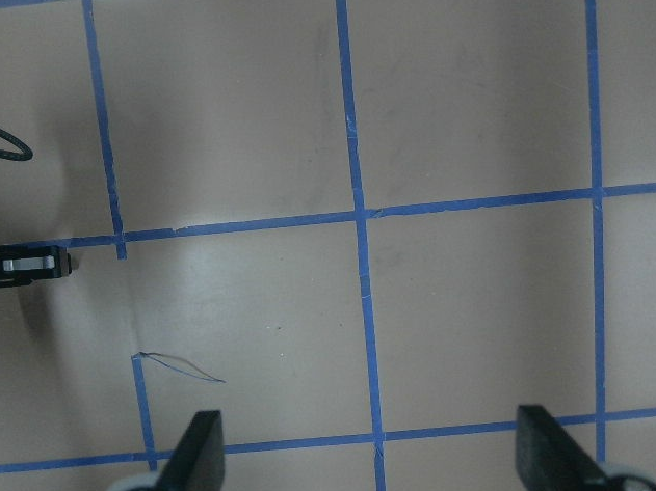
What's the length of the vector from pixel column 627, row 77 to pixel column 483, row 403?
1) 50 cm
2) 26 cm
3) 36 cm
3
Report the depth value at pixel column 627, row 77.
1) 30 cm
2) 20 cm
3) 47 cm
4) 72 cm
3
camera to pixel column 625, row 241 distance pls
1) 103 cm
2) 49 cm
2
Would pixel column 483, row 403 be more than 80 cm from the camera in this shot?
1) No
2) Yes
1
